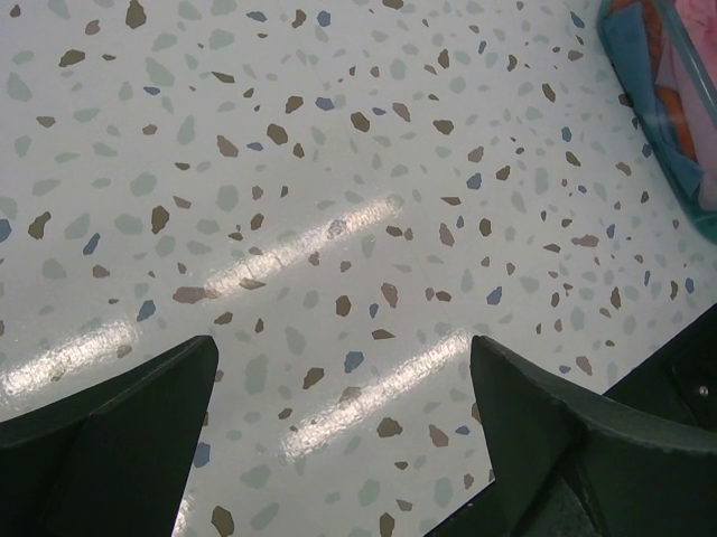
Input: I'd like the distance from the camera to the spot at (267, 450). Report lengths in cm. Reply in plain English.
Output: The camera is separated from the spot at (267, 450) by 30.1 centimetres.
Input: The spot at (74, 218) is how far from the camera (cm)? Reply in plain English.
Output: The z-distance from the camera to the spot at (74, 218) is 29.4 centimetres.
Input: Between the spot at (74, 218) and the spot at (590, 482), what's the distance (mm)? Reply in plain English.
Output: The actual distance between the spot at (74, 218) and the spot at (590, 482) is close to 332 millimetres.
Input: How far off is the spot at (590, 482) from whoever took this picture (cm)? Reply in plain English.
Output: From the viewpoint of this photo, the spot at (590, 482) is 7.1 centimetres away.
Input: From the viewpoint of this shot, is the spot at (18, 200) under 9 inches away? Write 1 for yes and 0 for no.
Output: 0
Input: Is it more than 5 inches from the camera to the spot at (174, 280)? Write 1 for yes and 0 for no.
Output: 1
